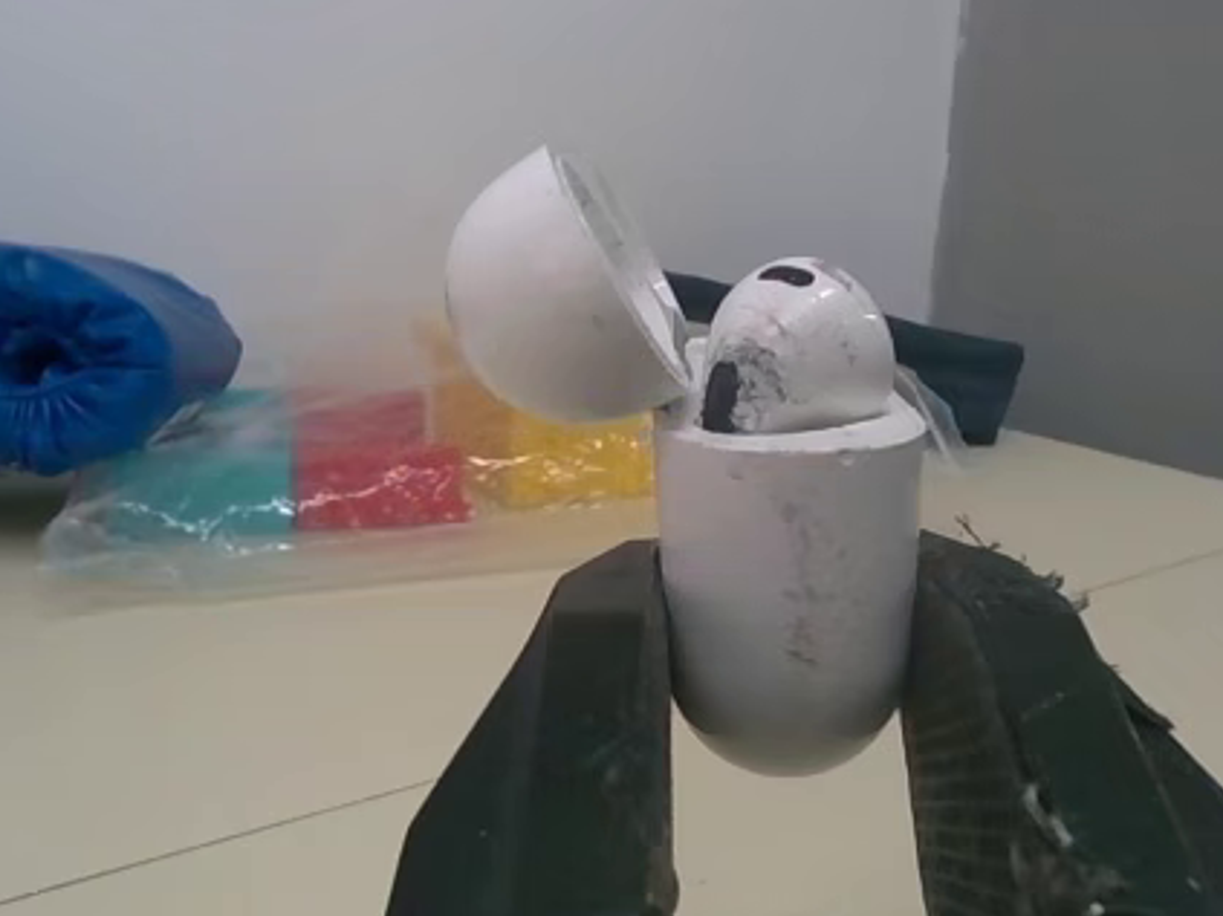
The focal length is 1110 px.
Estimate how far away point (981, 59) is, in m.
0.918
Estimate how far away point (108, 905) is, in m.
0.220
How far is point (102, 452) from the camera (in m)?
0.470
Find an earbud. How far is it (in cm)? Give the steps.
Pixel: (796, 353)
Edges: (709, 345), (891, 345)
Size in pixels = 891 - 709 = 182 px
Actual size ≈ 1.4 cm
Depth = focal length × actual size / size in pixels = 1110 × 1.4 / 182 = 8.5 cm
